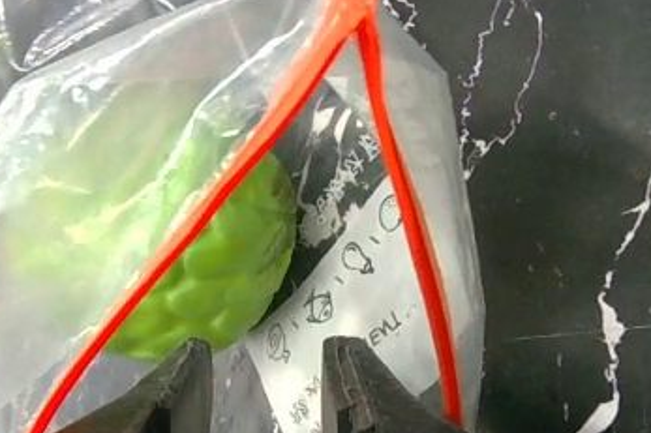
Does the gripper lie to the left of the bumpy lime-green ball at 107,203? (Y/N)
N.
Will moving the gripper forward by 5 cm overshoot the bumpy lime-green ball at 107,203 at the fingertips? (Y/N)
Y.
